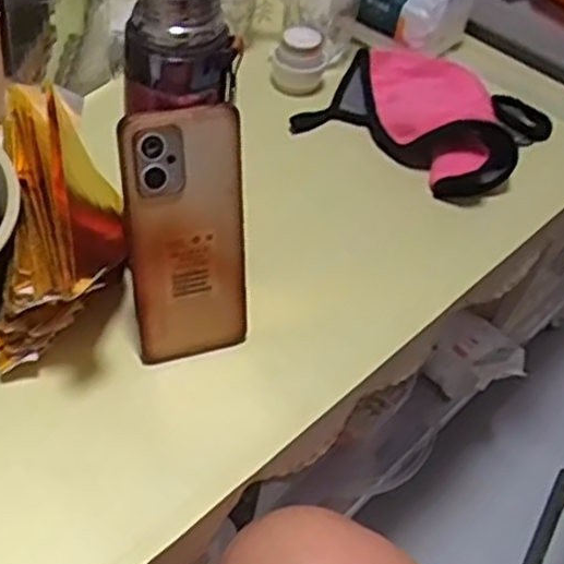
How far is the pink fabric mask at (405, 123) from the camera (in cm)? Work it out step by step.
Edge pixels: (290, 118), (552, 130)
Actual size ≈ 23.9 cm
Size in pixels = √((552 − 290)² + (130 − 118)²) = 262 px
Focal length ≈ 790 px
Depth = focal length × actual size / size in pixels = 790 × 23.9 / 262 = 72.1 cm
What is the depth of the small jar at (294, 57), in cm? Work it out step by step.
Edge pixels: (298, 26), (298, 95)
Actual size ≈ 6.7 cm
Size in pixels = 95 − 26 = 69 px
Depth = focal length × actual size / size in pixels = 790 × 6.7 / 69 = 76.7 cm
